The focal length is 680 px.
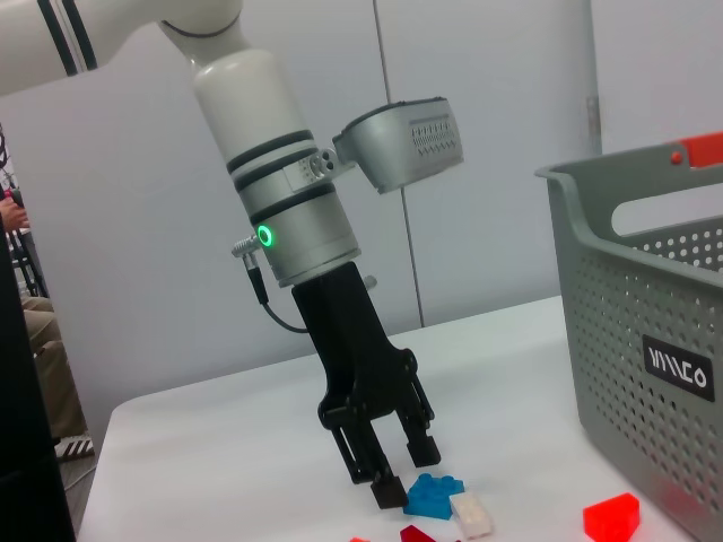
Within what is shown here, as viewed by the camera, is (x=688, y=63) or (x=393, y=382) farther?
(x=688, y=63)

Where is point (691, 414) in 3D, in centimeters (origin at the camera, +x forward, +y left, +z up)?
(34.6, -16.2, -7.1)

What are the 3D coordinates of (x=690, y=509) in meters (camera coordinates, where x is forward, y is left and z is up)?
(0.367, -0.172, -0.125)

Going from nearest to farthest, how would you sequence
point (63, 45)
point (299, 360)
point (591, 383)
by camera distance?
point (63, 45) < point (591, 383) < point (299, 360)

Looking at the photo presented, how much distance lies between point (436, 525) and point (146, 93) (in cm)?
52.4

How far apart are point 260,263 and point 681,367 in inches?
20.31

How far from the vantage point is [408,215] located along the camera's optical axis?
80.3cm

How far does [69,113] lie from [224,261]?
217mm

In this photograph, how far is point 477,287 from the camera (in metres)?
0.841

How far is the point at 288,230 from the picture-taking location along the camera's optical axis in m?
0.414

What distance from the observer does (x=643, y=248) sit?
0.527 metres

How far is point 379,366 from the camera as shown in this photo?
432 mm

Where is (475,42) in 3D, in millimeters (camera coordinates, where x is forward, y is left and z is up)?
(772, -120, 260)

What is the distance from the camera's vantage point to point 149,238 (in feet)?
2.452

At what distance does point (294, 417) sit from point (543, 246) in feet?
1.306

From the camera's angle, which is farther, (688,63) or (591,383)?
(688,63)

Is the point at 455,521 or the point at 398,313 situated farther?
the point at 398,313

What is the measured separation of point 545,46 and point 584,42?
0.159 ft

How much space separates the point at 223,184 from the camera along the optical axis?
29.56 inches

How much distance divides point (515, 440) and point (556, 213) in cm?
17.7

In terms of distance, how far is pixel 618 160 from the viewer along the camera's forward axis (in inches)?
19.88

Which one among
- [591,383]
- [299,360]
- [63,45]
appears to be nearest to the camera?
[63,45]

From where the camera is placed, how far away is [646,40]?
75.2cm
